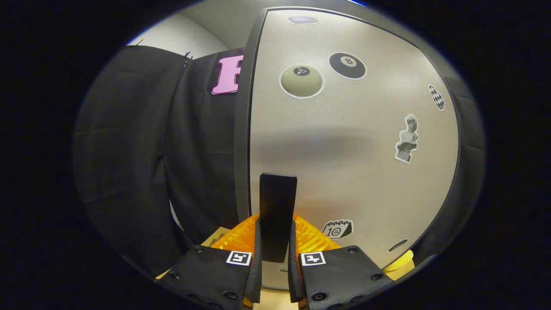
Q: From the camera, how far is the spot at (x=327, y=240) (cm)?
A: 8.2 cm.
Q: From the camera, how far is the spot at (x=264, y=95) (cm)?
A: 13.8 cm.
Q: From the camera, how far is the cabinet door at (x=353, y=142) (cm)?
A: 12.6 cm.
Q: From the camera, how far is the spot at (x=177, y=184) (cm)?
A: 74.0 cm.
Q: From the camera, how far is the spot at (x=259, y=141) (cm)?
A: 14.7 cm.
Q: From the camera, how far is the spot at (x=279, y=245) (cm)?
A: 11.8 cm.
